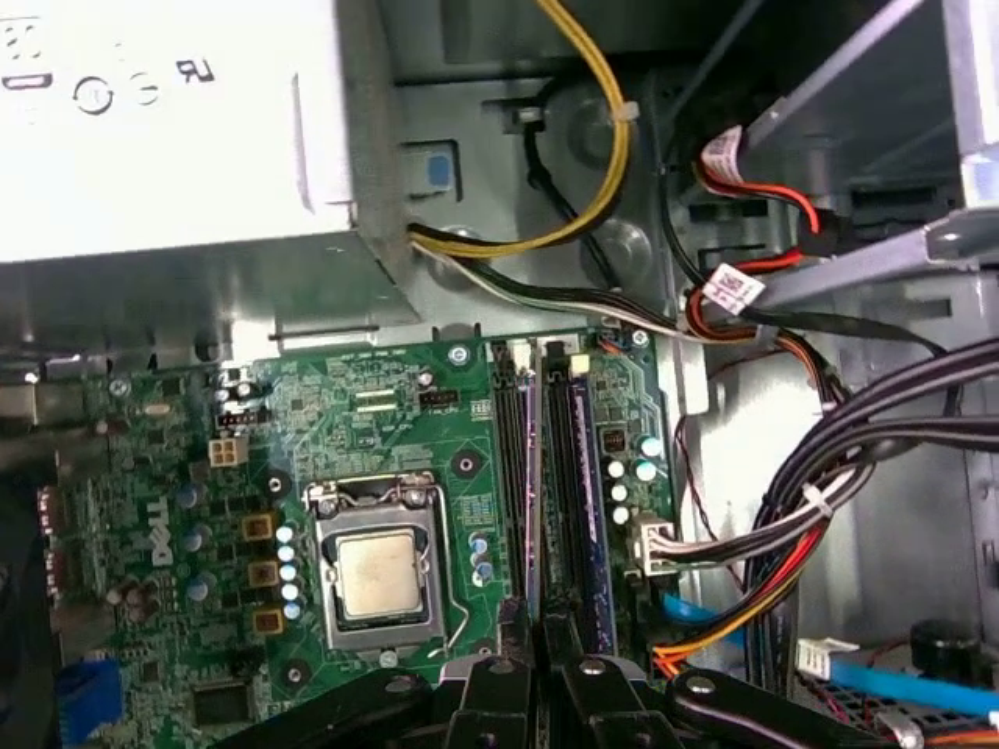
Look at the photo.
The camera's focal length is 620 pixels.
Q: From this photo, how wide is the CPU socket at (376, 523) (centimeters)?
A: Roughly 4.5 centimeters
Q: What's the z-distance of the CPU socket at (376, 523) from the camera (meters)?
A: Roughly 0.238 meters
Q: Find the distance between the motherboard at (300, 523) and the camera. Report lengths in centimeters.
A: Roughly 24.2 centimeters
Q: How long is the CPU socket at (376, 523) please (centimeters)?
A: Roughly 6.5 centimeters
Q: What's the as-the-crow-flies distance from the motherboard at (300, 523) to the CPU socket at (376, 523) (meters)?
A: Roughly 0.031 meters
